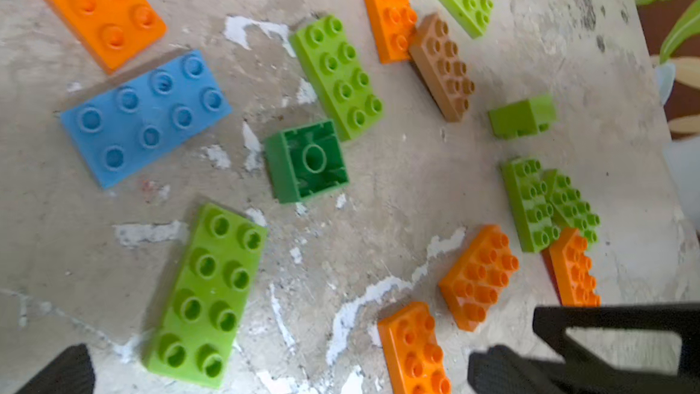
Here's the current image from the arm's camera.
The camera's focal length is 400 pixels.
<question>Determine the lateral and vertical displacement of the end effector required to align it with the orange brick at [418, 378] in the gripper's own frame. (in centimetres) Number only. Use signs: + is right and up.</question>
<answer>(6.8, -11.3)</answer>
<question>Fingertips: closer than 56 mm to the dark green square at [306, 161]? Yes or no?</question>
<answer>no</answer>
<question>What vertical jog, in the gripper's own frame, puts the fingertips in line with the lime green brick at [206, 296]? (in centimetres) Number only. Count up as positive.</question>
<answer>-3.9</answer>
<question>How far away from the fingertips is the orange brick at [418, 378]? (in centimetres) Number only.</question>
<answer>15.2</answer>
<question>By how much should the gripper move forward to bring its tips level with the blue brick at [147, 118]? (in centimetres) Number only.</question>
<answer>9.1</answer>
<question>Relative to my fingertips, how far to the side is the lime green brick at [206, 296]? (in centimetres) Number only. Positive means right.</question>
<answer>-3.5</answer>
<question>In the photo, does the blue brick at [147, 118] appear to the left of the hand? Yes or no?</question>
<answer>yes</answer>
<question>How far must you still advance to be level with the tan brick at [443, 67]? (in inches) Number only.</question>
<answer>7.2</answer>
